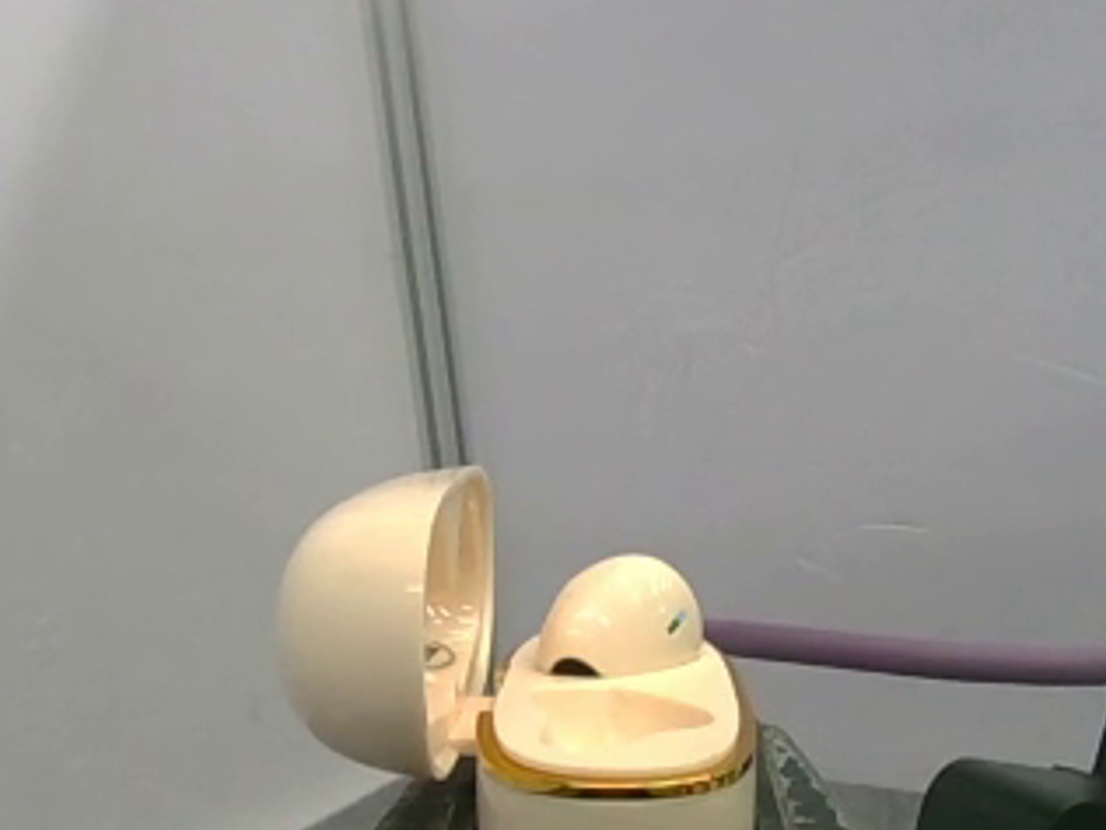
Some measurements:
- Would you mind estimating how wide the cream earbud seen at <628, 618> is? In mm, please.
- 15 mm
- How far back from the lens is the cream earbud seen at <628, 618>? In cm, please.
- 12.6 cm
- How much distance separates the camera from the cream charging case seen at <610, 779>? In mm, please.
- 107 mm
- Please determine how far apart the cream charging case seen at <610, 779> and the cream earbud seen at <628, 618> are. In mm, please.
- 22 mm
